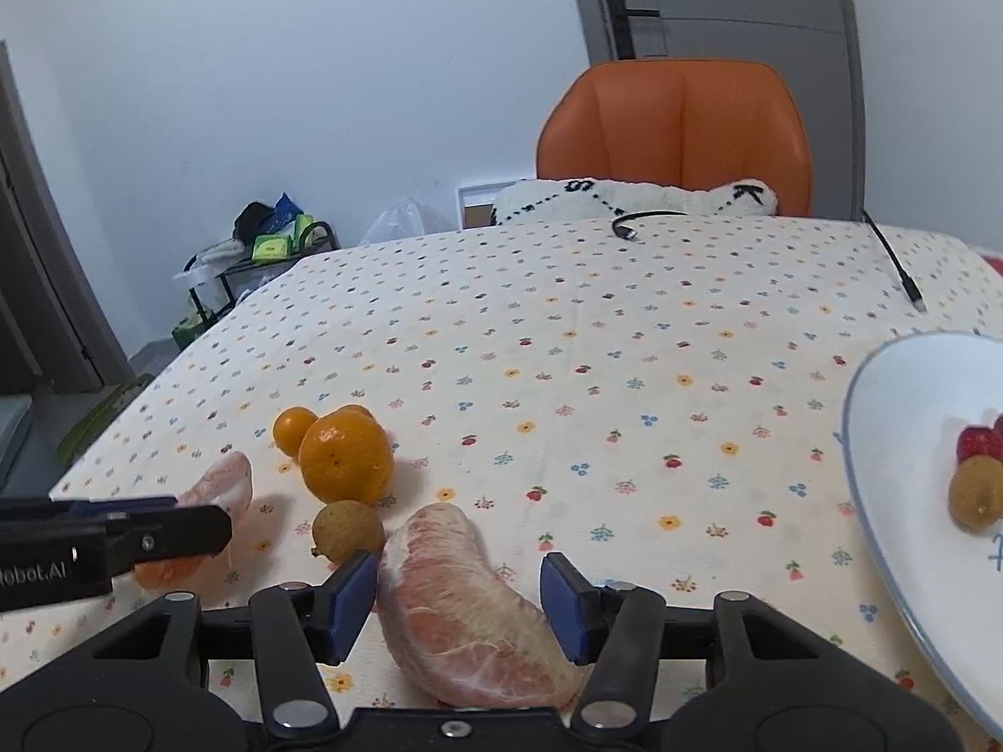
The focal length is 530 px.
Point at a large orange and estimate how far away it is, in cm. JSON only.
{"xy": [344, 457], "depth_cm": 20.0}
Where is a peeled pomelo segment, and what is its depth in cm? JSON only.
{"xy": [462, 635], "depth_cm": 11.4}
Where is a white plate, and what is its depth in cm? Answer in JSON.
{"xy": [903, 422], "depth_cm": 15.3}
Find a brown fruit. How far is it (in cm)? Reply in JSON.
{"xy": [344, 527], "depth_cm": 18.2}
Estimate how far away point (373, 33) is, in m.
1.319
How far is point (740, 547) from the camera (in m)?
0.160
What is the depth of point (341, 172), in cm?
168.7
